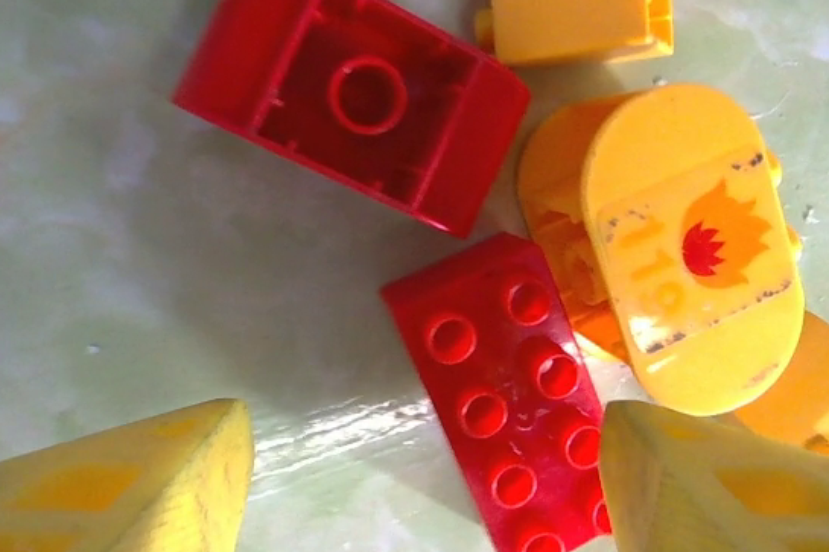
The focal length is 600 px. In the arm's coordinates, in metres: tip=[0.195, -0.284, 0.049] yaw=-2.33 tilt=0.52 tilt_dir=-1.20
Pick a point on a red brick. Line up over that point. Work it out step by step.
Red brick: pixel (517, 405)
Going straight down, the gripper lands at: (404, 362)
Offset right in the image ≈ 0.022 m
Offset up in the image ≈ -0.010 m
Image right, in the arm's axes = (cos(yaw), sin(yaw)) = (cos(-2.33), sin(-2.33)) = (-0.688, -0.725)
Image up, in the arm's axes = (-sin(yaw), cos(yaw)) = (0.725, -0.688)
Move = offset right × image right + offset up × image up = 0.022 × (-0.688, -0.725) + (-0.010) × (0.725, -0.688) = (-0.022, -0.009) m
Target = tip + move = (0.195, -0.284) + (-0.022, -0.009) = (0.173, -0.293) m
Length of the move = √((-0.022)² + (-0.009)²) = 0.024 m
Lined up before the move (within 0.02 m)? 0.024 ≥ 0.02, so no
